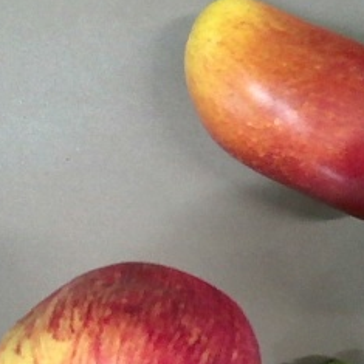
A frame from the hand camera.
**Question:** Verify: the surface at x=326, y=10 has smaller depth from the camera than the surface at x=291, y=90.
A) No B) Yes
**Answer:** A)

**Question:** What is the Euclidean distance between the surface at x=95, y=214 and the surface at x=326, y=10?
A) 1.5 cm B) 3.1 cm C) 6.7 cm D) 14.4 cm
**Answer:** D)

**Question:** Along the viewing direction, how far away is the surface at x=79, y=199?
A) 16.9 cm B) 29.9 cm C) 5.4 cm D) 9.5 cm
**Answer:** B)

